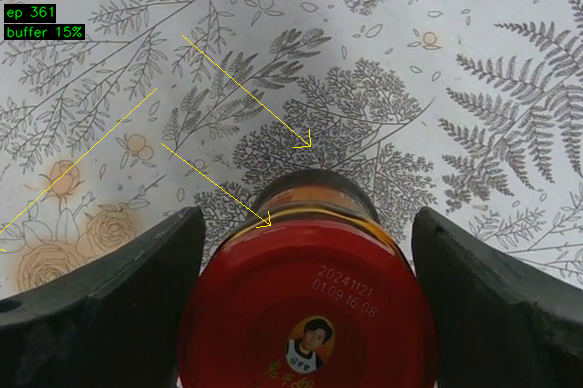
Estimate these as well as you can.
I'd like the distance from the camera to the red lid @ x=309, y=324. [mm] roughly 105 millimeters
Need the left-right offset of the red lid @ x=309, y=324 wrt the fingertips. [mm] 1 millimeter to the right
